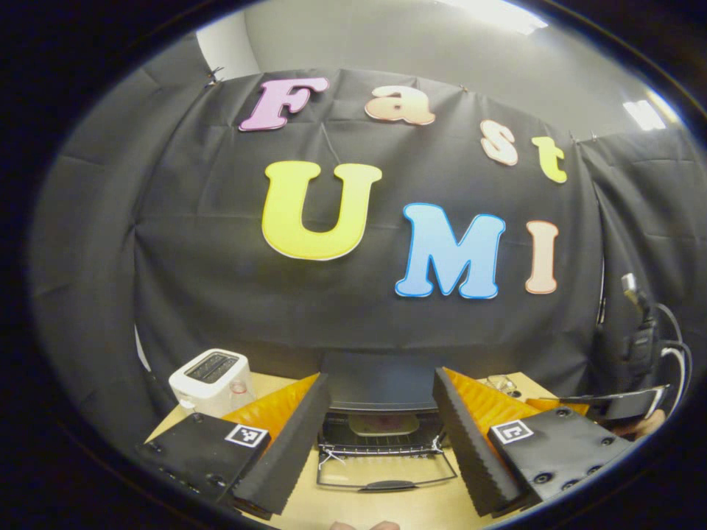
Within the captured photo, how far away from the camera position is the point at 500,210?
2.226 ft

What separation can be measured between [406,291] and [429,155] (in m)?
0.51

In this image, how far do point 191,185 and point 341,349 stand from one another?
80.3 cm

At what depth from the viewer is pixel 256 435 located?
2.46 inches

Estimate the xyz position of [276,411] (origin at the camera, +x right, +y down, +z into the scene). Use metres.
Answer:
(-0.041, 0.083, 0.093)

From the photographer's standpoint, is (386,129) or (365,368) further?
(386,129)

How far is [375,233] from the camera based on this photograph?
2.193 feet

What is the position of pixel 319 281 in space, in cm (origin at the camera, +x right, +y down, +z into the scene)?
(-9.8, 5.3, 66.4)

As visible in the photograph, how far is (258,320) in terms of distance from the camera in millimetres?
670

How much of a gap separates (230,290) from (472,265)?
76.2cm

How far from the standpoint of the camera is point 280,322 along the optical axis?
67.2 centimetres

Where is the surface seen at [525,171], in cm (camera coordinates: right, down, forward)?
(65.9, -42.8, 67.4)

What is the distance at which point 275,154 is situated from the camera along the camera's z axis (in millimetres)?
656

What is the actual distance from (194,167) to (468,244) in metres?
0.99

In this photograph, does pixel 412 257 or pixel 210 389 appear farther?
pixel 412 257

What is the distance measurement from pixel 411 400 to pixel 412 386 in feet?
0.18

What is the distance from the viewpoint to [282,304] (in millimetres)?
667

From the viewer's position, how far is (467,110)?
0.66m

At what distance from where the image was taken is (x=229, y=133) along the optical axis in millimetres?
642

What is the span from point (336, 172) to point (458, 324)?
2.160 ft

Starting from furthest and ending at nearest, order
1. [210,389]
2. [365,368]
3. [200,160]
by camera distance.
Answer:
[200,160]
[365,368]
[210,389]

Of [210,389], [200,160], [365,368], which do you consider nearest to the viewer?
[210,389]

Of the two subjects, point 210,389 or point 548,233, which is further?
point 548,233
